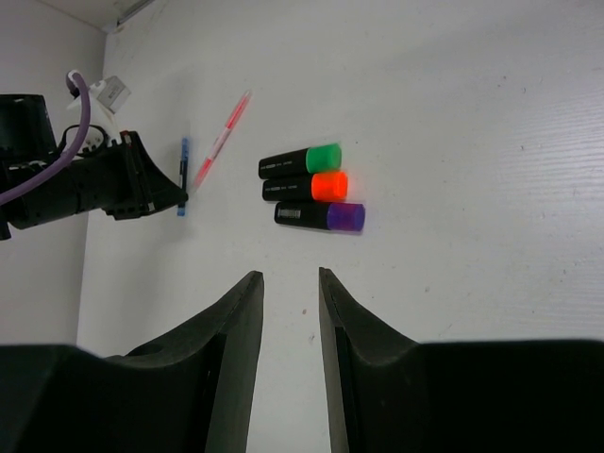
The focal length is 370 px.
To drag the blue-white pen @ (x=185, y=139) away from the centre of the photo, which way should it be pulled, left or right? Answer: Left
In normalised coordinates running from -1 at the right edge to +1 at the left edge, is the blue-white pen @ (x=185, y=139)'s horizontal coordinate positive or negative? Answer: Positive
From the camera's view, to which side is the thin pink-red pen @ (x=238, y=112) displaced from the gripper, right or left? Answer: Left
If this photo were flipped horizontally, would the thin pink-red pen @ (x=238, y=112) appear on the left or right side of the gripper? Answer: Right
